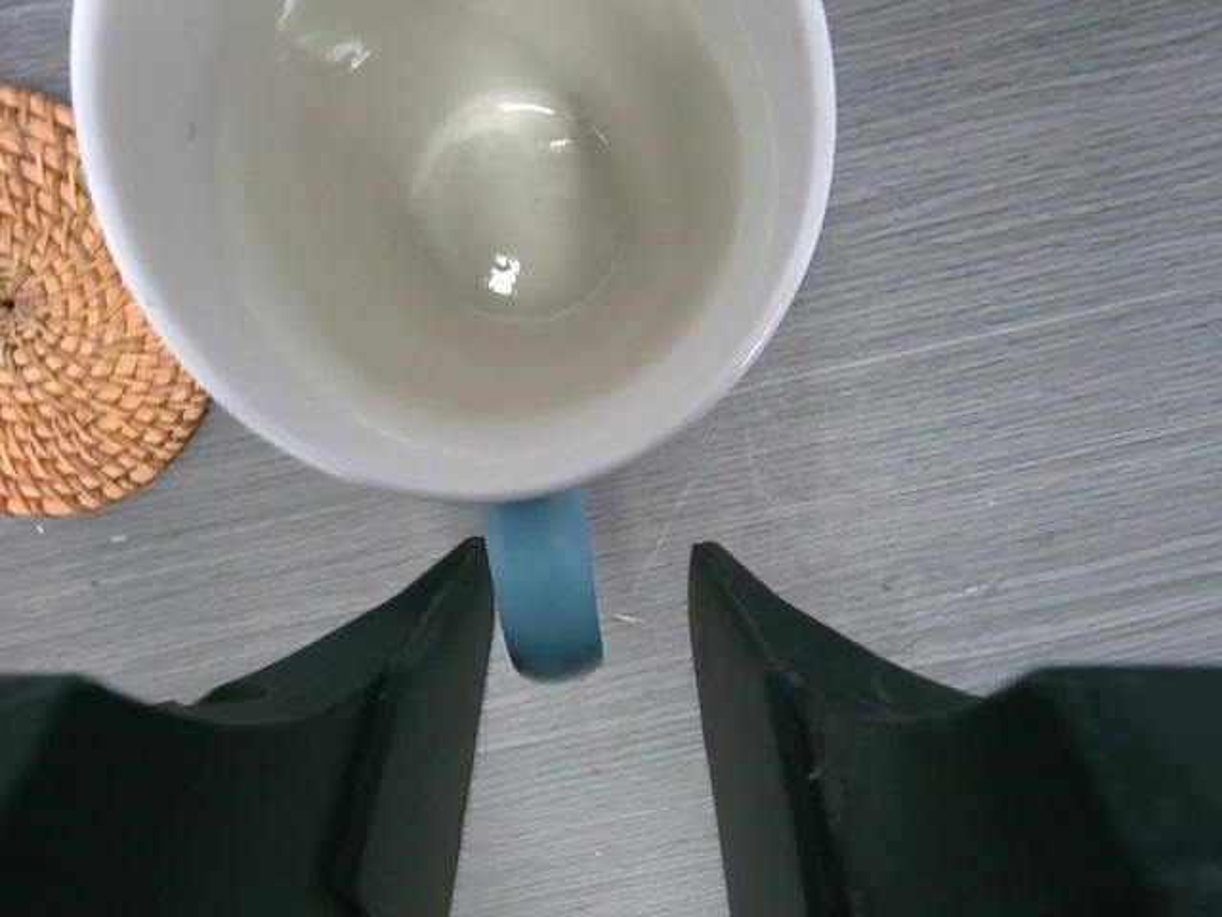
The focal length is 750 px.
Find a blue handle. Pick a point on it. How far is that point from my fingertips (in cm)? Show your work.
Where the fingertips would meet: at (589, 557), depth ≈ 14.9 cm
Blue handle: at (537, 535), depth ≈ 10.1 cm
Forward = object depth - fingertip depth = 10.1 - 14.9 = -4.8 cm
Right of the fingertips ≈ -0.6 cm
Down from the fingertips ≈ -0.9 cm
Straight-line distance = sqrt(forward^2 + right^2 + down^2) = sqrt((-4.8)^2 + (-0.6)^2 + (-0.9)^2) = 4.9 cm
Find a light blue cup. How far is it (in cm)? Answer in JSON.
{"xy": [468, 247], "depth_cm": 16.4}
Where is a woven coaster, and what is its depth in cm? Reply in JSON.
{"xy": [100, 409], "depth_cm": 19.4}
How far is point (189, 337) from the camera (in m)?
0.08
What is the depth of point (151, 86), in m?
0.08
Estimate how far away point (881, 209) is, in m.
0.19
